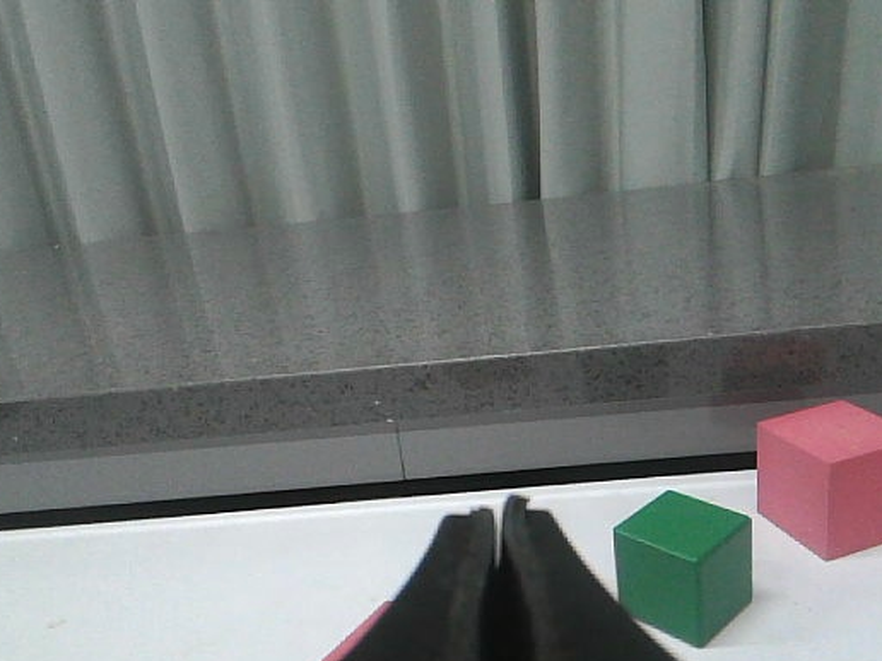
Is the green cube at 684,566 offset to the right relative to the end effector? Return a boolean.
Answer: true
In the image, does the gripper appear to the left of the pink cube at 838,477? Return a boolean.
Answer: true
